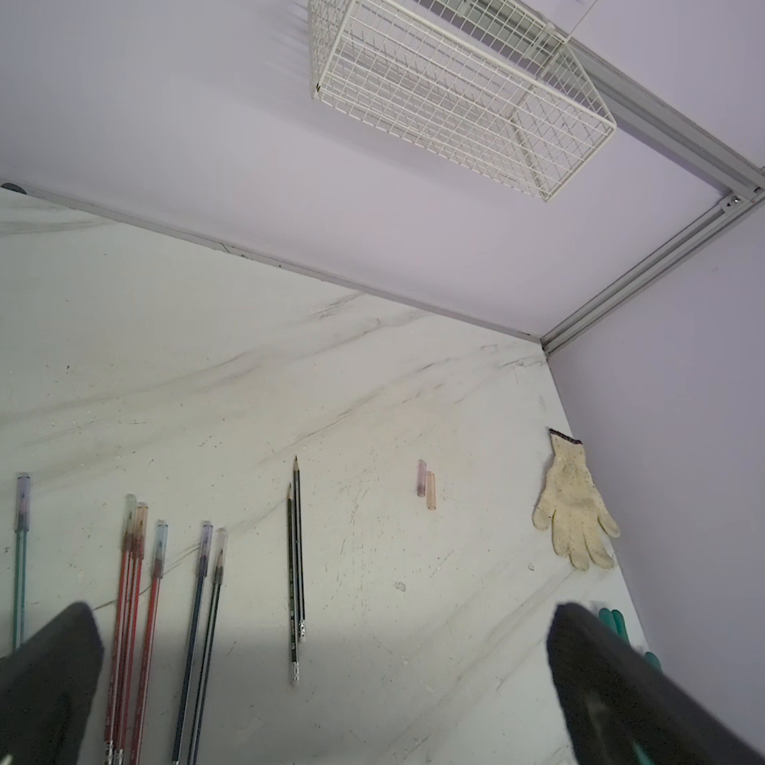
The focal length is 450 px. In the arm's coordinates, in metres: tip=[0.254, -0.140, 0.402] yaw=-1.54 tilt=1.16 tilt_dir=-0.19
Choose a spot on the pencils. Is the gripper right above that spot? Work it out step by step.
Pencils: pixel (132, 604)
Going straight down, the gripper lands at: (123, 704)
Gap right in the picture ~ -0.010 m
Gap up in the picture ~ 0.069 m
Picture right, in the arm's axes = (cos(yaw), sin(yaw)) = (cos(-1.54), sin(-1.54)) = (0.031, -1.000)
Picture up, in the arm's axes = (-sin(yaw), cos(yaw)) = (1.000, 0.031)
Move = gap right * picture right + gap up * picture up = -0.010 * (0.031, -1.000) + 0.069 * (1.000, 0.031) = (0.069, 0.012) m
New position = tip + move = (0.254, -0.140) + (0.069, 0.012) = (0.323, -0.128) m
Distance to move = sqrt(0.069**2 + 0.012**2) = 0.070 m
Lined up (within 0.02 m)? 0.070 >= 0.02, so no
